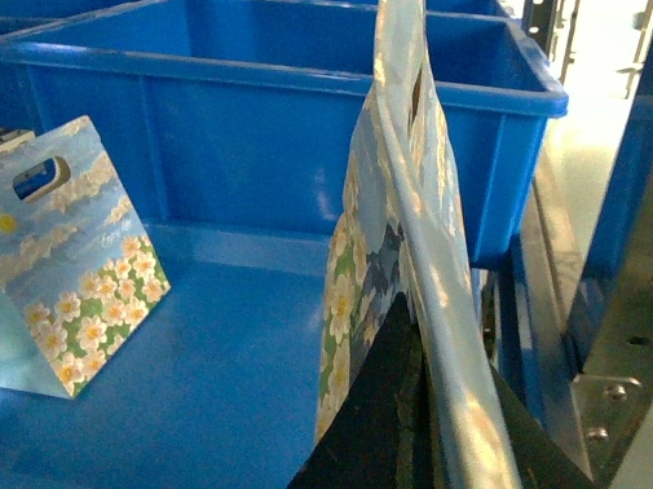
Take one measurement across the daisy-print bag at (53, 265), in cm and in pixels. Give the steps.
Actual size ≈ 15.3 cm
Edges: (3, 152), (99, 368)
Size in the image = √((99 − 3)² + (368 − 152)²) = 236 px
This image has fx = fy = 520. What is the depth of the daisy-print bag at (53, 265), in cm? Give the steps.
Depth = focal length × actual size / size in the image = 520 × 15.3 / 236 = 33.7 cm
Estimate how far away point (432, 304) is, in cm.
8.1
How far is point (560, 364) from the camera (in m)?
0.337
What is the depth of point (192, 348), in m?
0.376
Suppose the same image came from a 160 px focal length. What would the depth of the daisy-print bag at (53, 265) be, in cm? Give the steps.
Depth = focal length × actual size / size in the image = 160 × 15.3 / 236 = 10.4 cm
